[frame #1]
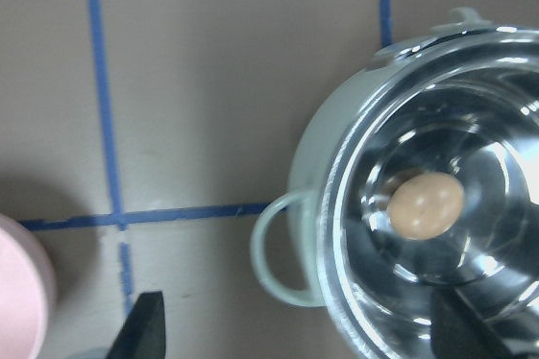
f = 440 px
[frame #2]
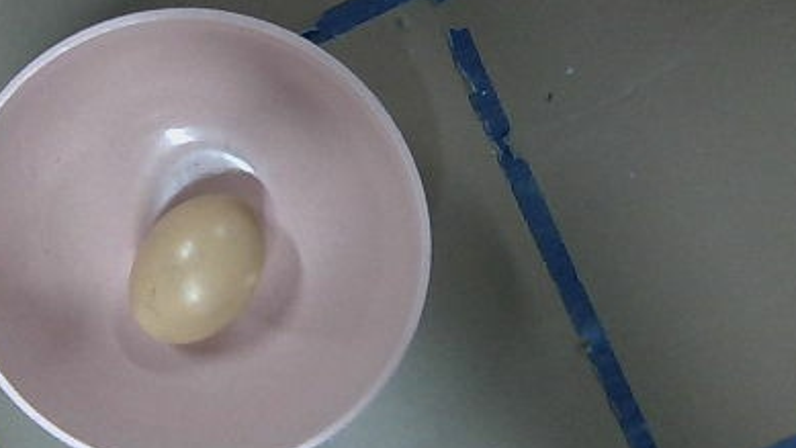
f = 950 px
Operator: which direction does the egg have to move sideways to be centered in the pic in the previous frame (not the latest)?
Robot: Left.
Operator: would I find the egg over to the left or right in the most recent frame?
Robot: Left.
